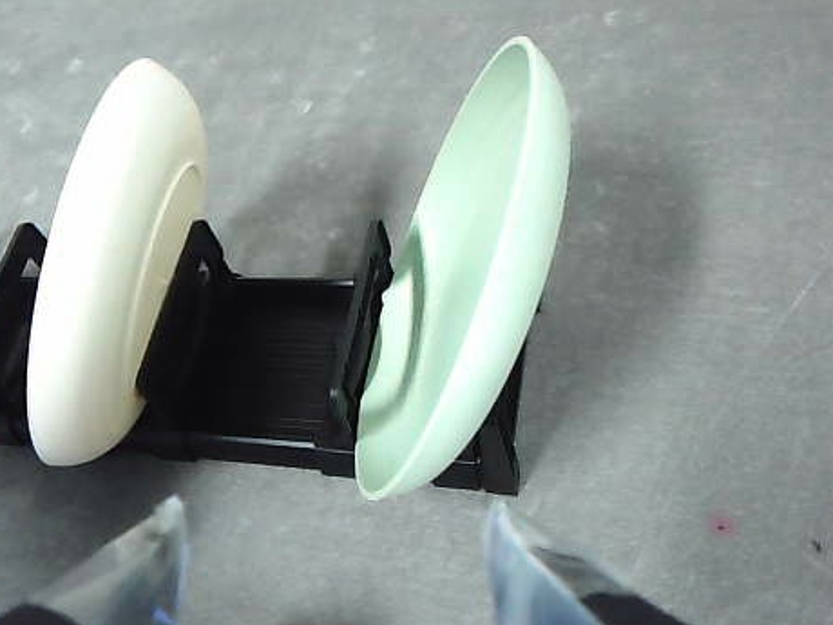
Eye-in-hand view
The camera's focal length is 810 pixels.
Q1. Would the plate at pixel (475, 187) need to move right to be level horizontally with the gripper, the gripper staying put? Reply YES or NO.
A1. NO

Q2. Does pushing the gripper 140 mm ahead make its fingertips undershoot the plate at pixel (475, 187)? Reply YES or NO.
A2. YES

